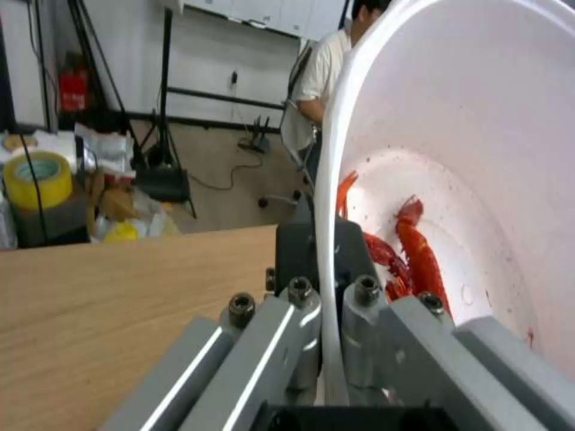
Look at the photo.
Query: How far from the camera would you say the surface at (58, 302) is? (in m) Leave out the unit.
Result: 0.422
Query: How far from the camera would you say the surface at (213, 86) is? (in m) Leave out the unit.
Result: 2.720
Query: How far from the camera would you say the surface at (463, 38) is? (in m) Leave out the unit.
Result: 0.184
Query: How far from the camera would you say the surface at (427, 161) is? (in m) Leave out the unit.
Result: 0.230
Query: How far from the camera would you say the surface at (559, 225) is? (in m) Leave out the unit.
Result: 0.207
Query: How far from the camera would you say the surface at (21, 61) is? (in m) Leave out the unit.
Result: 1.180
